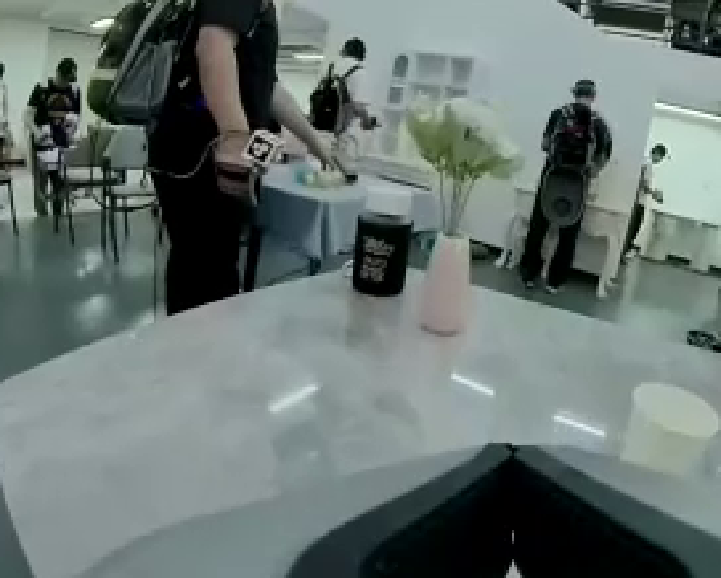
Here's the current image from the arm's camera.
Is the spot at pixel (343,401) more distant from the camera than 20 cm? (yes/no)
Yes.
